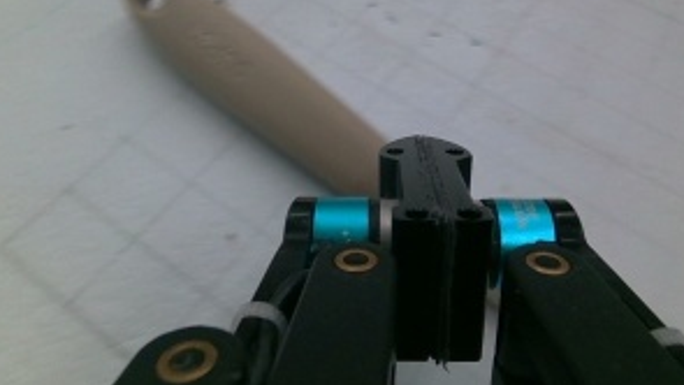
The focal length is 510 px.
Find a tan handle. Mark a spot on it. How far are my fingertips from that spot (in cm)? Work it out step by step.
Where the fingertips would meet: at (414, 190), depth ≈ 11.4 cm
Tan handle: at (235, 66), depth ≈ 14.0 cm
Ahead = object depth - fingertip depth = 14.0 - 11.4 = 2.6 cm
Right of the fingertips ≈ -4.7 cm
Down from the fingertips ≈ -3.3 cm
Straight-line distance = √(ahead² + right² + down²) = √(2.6² + (-4.7)² + (-3.3)²) = 6.3 cm
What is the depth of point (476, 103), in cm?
16.0
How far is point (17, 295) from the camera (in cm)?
11.5
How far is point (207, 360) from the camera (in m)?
0.05
